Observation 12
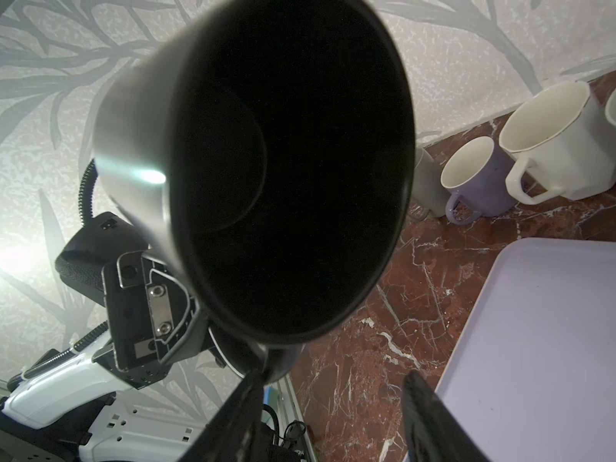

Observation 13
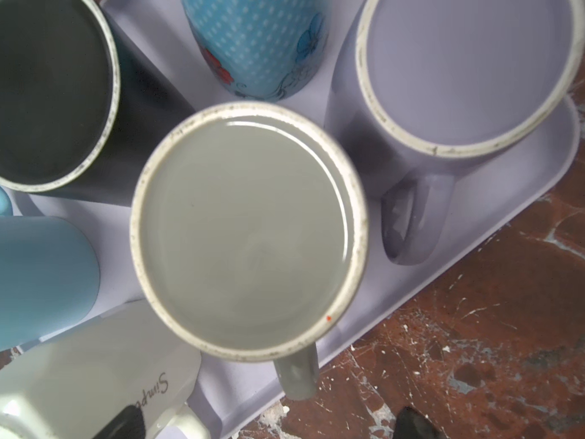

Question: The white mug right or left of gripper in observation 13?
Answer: left

